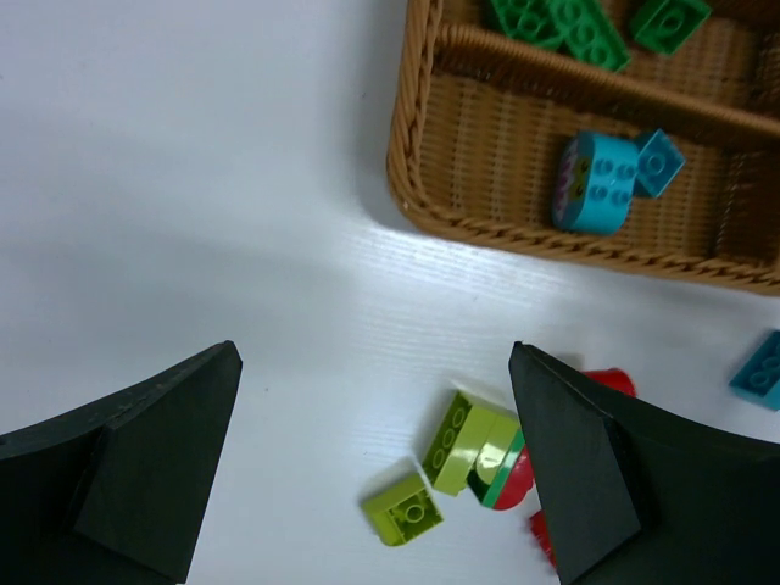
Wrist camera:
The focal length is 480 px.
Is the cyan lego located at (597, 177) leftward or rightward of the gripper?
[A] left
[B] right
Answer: B
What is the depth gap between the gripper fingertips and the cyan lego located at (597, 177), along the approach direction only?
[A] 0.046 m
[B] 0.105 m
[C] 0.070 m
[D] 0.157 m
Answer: D
